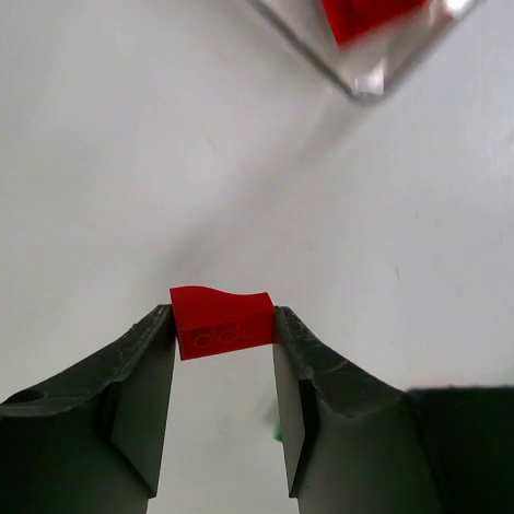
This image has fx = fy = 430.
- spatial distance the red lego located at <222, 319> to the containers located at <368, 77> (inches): 4.6
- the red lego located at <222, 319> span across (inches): 0.9
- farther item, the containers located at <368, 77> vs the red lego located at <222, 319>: containers
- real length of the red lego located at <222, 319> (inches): 1.3
